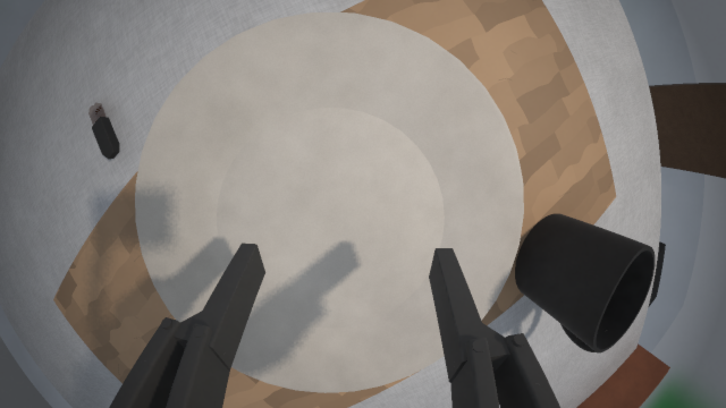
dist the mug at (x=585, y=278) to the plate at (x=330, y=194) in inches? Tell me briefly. Somewhere around 6.9 in.
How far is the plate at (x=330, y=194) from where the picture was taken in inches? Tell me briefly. Maybe 6.5 in.
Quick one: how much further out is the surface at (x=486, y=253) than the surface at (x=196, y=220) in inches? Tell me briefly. It's 1.0 in deeper.
